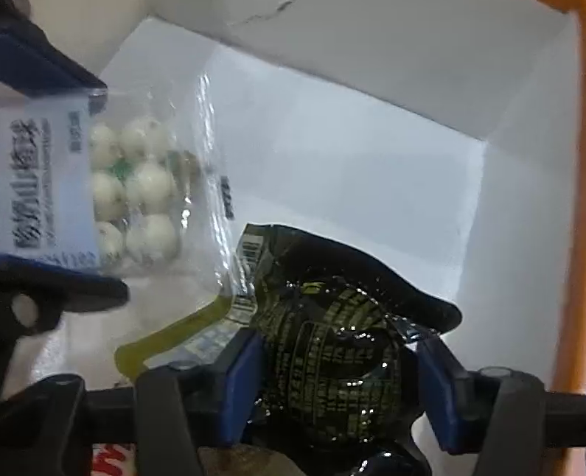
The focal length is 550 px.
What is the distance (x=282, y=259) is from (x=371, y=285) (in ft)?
0.085

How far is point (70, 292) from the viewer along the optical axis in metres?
0.147

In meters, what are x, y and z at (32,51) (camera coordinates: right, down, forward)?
(-0.083, -0.057, 0.153)

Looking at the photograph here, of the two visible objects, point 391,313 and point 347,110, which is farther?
point 347,110

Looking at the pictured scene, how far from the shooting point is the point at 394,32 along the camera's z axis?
247mm

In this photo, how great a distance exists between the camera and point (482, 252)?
23.3cm

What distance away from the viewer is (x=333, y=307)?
14.4 cm

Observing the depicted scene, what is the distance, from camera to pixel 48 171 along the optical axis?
164 millimetres

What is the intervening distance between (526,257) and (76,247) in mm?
148

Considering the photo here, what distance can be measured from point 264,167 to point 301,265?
0.388ft

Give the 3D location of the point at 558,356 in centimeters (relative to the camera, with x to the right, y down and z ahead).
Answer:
(7.0, 3.2, 13.3)

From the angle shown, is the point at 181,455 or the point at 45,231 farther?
the point at 45,231

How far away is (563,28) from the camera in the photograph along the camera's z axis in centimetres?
20.5

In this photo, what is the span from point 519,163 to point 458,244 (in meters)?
0.055

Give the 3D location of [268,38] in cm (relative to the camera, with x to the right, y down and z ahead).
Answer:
(-1.4, -10.5, 28.0)

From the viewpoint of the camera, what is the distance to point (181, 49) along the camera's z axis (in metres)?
0.290

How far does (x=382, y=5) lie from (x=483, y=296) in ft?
0.451

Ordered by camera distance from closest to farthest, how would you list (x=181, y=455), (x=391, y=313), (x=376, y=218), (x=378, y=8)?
1. (x=181, y=455)
2. (x=391, y=313)
3. (x=378, y=8)
4. (x=376, y=218)

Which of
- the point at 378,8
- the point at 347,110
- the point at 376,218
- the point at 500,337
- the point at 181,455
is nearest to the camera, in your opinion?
the point at 181,455

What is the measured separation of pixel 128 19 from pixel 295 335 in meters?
0.221

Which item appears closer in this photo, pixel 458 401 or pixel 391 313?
pixel 458 401

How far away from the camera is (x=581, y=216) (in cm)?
14.5

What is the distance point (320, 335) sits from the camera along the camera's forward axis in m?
0.137
